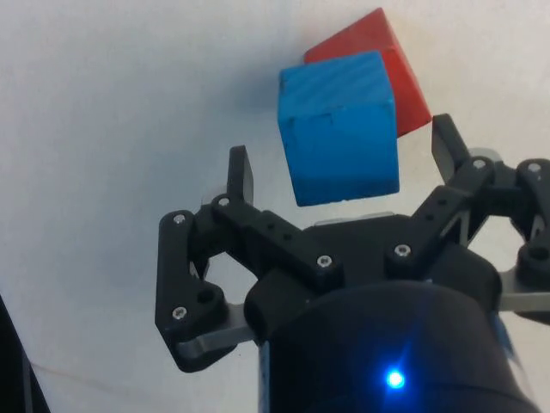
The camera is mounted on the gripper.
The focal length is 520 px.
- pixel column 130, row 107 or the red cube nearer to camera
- the red cube
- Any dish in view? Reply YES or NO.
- NO
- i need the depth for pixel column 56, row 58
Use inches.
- 12.2 inches
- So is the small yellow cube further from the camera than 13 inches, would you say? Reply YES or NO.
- I can't find the small yellow cube in this picture.
